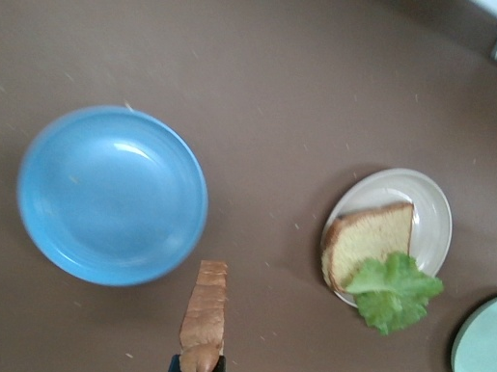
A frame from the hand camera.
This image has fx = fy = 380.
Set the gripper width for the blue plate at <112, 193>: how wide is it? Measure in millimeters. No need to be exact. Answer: 200 mm
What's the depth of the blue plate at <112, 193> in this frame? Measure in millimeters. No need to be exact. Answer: 426 mm
